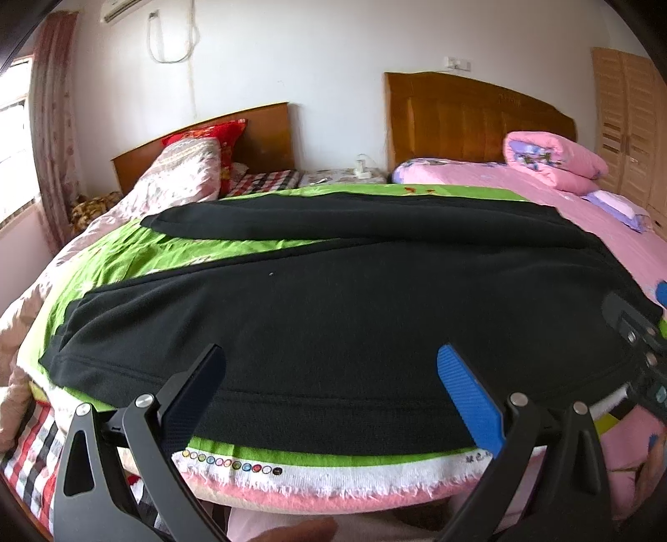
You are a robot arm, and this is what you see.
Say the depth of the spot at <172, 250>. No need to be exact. approx. 0.36 m
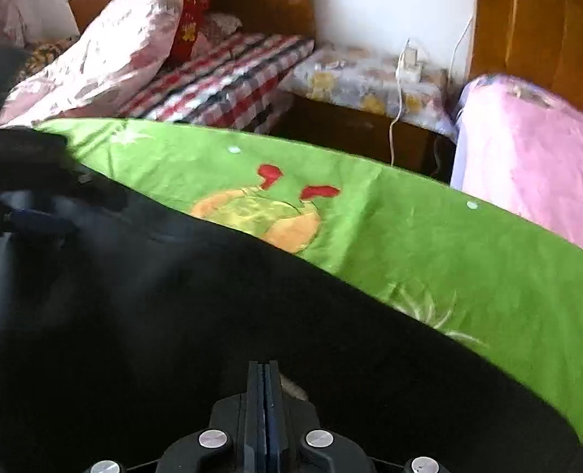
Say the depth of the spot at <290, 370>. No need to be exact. approx. 0.17 m
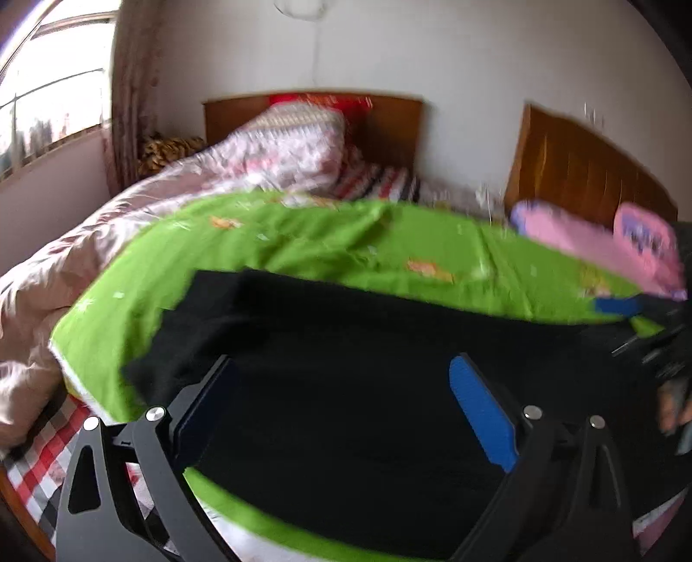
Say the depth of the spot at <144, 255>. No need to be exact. approx. 0.29 m
